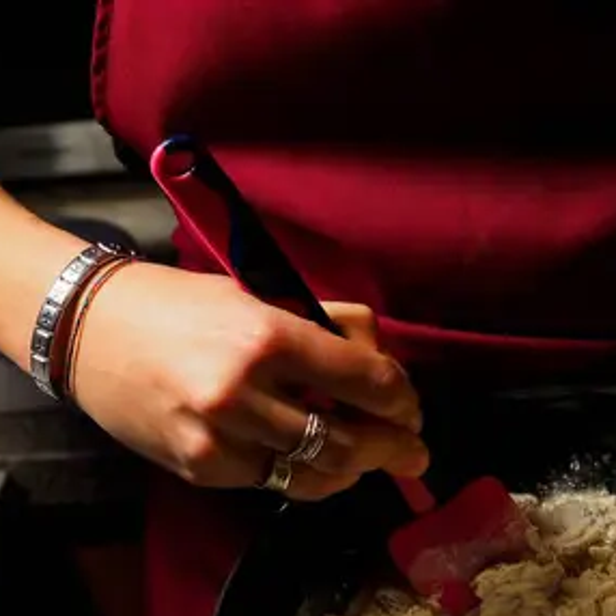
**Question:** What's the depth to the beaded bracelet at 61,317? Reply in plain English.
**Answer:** The camera is 29.6 inches from the beaded bracelet at 61,317.

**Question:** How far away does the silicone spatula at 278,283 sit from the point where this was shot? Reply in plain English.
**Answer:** About 28.0 inches from the camera.

